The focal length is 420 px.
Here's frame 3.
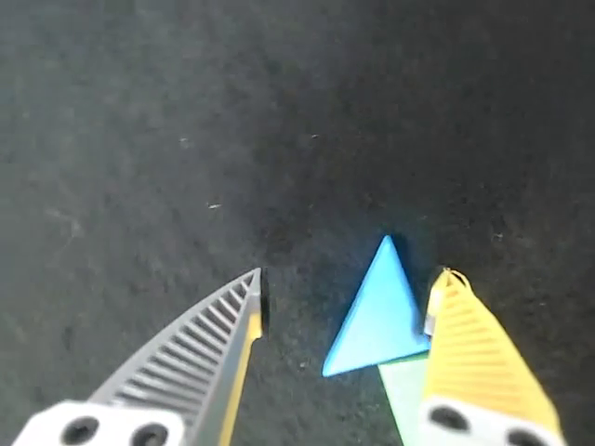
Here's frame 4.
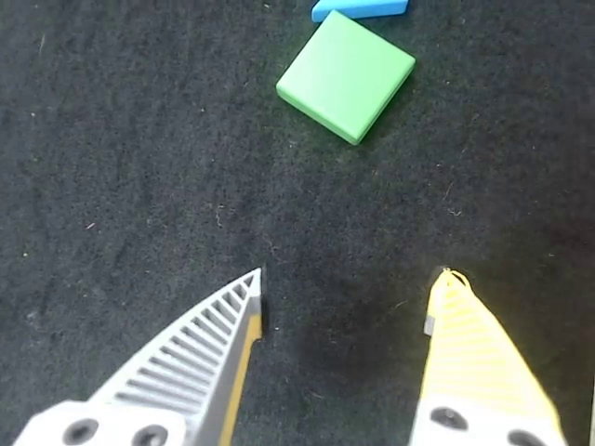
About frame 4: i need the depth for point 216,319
Approximately 4.2 inches

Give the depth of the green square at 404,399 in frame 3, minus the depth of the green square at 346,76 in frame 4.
-1.1 inches

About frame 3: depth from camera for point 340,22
Approximately 4.3 inches

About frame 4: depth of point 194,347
Approximately 3.8 inches

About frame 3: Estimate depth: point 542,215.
Approximately 4.3 inches

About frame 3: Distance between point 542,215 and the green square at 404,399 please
Approximately 2.5 inches

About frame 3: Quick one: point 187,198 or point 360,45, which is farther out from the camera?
Point 187,198

